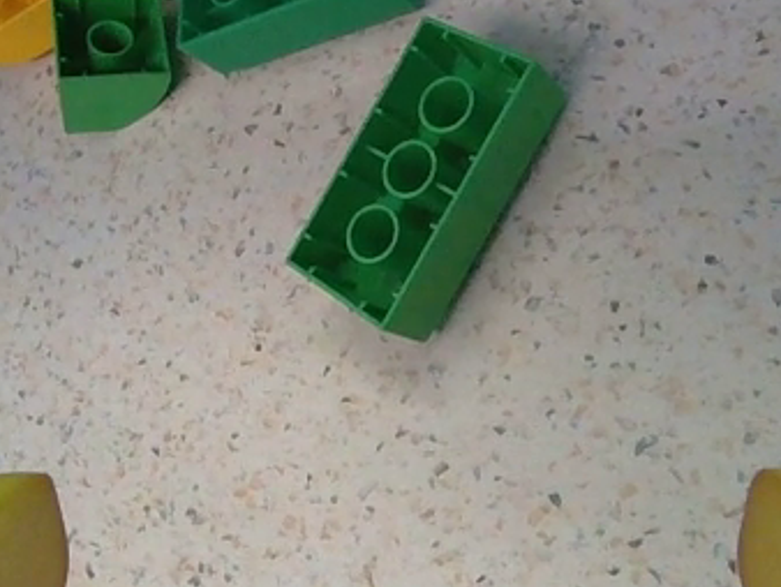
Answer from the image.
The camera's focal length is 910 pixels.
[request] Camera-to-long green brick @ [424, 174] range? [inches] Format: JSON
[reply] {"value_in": 7.9}
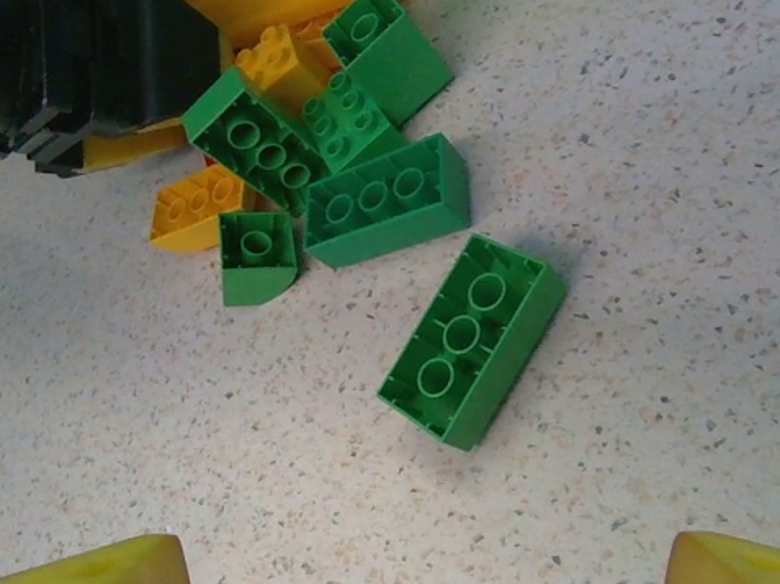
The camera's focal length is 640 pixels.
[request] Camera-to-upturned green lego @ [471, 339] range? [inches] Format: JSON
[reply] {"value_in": 8.4}
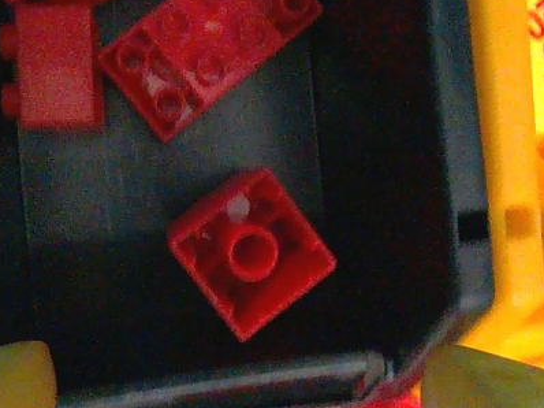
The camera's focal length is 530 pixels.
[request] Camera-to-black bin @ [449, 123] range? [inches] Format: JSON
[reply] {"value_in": 4.2}
